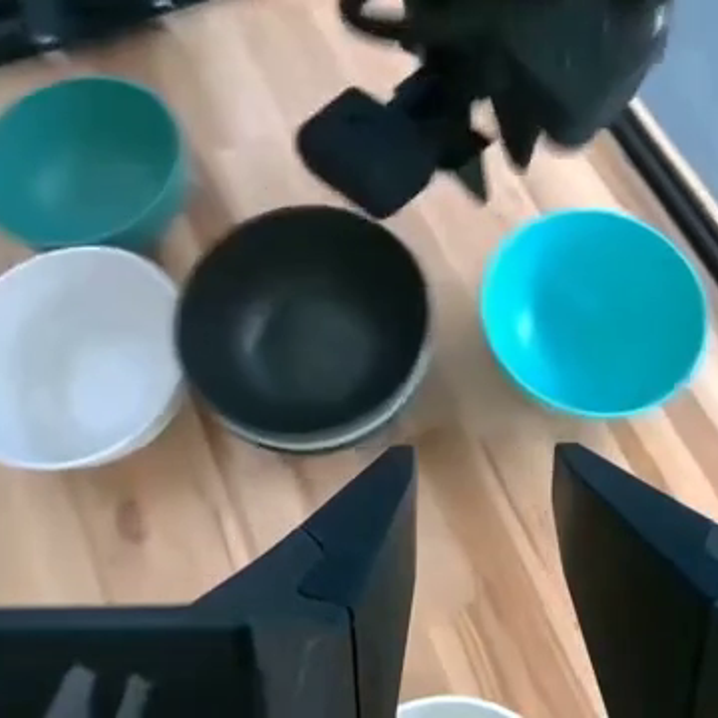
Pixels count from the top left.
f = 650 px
1. Counting pixel columns from the left edge, does the white bowl near column 62, row 381 come before the middle column?
yes
2. Would a gripper nudging the white bowl near column 62, row 381 straight to the image's closest side edge push it left or right?
left
